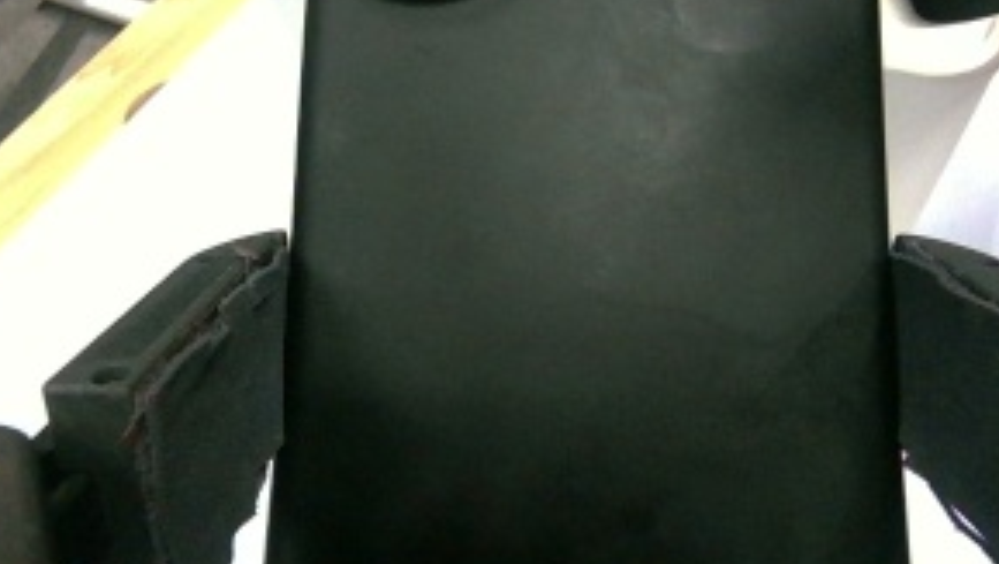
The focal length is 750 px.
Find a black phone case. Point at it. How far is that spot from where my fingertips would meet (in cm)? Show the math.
Where the fingertips would meet: pixel (578, 303), depth ≈ 11.4 cm
Black phone case: pixel (589, 468), depth ≈ 9.4 cm
Forward = object depth − fingertip depth = 9.4 − 11.4 = -2.0 cm
Right of the fingertips ≈ 0.0 cm
Down from the fingertips ≈ 1.9 cm
Straight-line distance = √(forward² + right² + down²) = √((-2.0)² + 0.0² + 1.9²) = 2.8 cm
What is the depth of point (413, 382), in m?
0.097
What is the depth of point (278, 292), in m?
0.095
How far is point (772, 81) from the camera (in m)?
0.099
